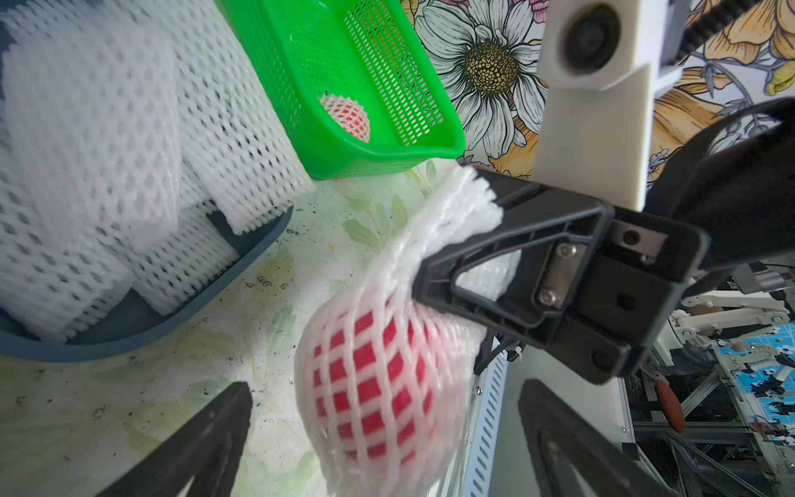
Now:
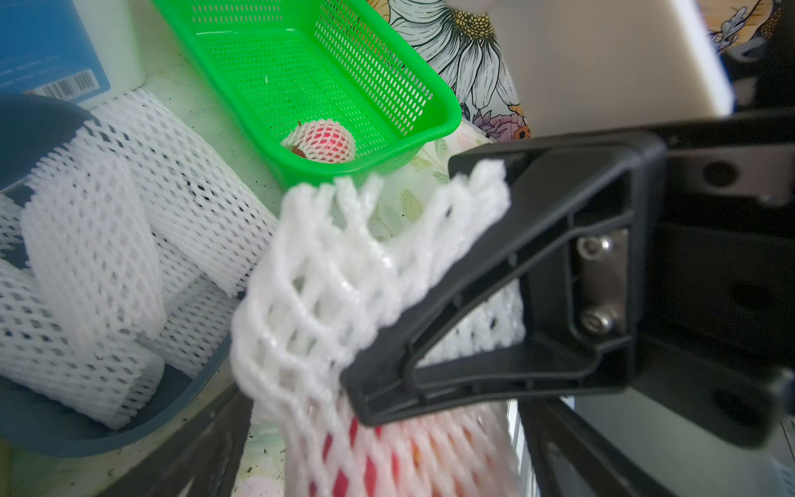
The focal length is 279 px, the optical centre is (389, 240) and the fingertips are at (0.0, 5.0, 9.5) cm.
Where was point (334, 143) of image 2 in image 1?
[357, 124]
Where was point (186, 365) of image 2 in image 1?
[156, 294]
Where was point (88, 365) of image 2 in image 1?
[47, 257]
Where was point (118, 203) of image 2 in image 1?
[159, 85]
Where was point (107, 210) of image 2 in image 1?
[145, 86]
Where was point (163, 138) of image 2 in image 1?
[203, 43]
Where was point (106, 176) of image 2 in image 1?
[151, 50]
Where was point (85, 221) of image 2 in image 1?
[110, 88]
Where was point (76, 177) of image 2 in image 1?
[112, 35]
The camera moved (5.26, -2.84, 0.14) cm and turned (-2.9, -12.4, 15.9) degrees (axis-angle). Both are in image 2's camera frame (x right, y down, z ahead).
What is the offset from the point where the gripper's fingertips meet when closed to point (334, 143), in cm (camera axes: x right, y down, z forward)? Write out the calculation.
Match in image 1: (357, 124)
Lens distortion: small
Without the rotation = (357, 124) rotated by (2.9, 12.4, -15.9) degrees = (384, 114)
Disparity in x = 384 - 334 = 50 px
Pixels from centre = 384 - 389 = -5 px
Depth = (focal length * move right - pixels from centre * move ahead) / disparity = (279 * 5.26 - (-5) * 0.14) / 50 = (1467.54 - (-0.7)) / 50 = 1468.24 / 50 = 29.4 cm
Right of the camera ≈ -5.7 cm
Down from the camera ≈ -9.6 cm
Offset = (right, down, depth) - fingertips = (-5.7, -9.6, 29.4) - (0.0, 5.0, 9.5) = (-5.7, -14.6, 19.9) cm
Between the fingers? no
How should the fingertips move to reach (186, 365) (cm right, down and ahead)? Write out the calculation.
Match in image 1: (156, 294)
Lens distortion: small
Without the rotation = (156, 294) rotated by (2.9, 12.4, -15.9) degrees = (263, 319)
Disparity in x = 263 - 186 = 77 px
Pixels from centre = 263 - 389 = -126 px
Depth = (focal length * move right - pixels from centre * move ahead) / disparity = (279 * 5.26 - (-126) * 0.14) / 77 = (1467.54 - (-17.64)) / 77 = 1485.18 / 77 = 19.3 cm
Right of the camera ≈ -14.0 cm
Down from the camera ≈ 8.2 cm
Offset = (right, down, depth) - fingertips = (-14.0, 8.2, 19.3) - (0.0, 5.0, 9.5) = (-14.0, 3.2, 9.8) cm
Between the fingers? no
